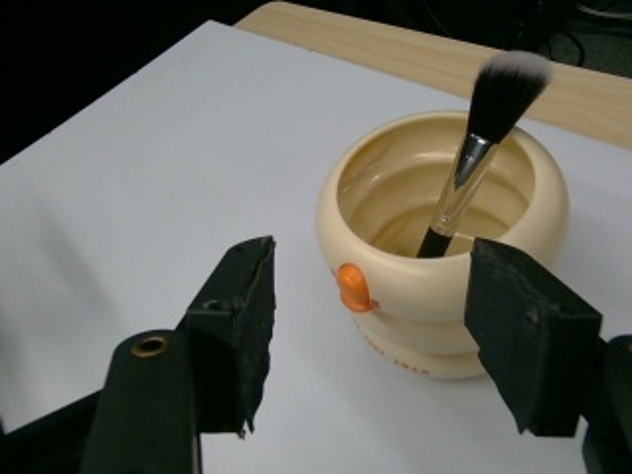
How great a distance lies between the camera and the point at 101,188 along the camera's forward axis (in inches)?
16.33

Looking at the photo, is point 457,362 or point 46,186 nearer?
point 457,362

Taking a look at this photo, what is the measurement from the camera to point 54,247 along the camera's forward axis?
0.381 meters

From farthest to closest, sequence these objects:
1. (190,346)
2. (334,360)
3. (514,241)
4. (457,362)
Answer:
(334,360) > (457,362) > (514,241) > (190,346)

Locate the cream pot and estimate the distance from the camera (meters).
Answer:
[421, 281], 0.151 meters

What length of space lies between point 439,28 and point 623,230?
49.48 inches

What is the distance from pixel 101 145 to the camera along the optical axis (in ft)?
1.517

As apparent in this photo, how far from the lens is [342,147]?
1.144ft

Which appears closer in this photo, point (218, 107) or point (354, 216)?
point (354, 216)

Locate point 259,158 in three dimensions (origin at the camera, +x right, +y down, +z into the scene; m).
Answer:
(-0.048, -0.067, 0.371)

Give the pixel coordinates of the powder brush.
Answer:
(480, 149)

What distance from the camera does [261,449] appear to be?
0.226 m

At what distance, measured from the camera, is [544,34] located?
130.7cm

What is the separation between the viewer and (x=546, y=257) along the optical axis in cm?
15.2

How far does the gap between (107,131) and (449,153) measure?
404 millimetres

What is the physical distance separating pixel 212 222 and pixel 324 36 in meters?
0.293

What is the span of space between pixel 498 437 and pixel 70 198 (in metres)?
0.413

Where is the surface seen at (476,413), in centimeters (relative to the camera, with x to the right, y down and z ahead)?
(7.8, 8.5, 20.4)

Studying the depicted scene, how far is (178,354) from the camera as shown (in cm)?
6.6
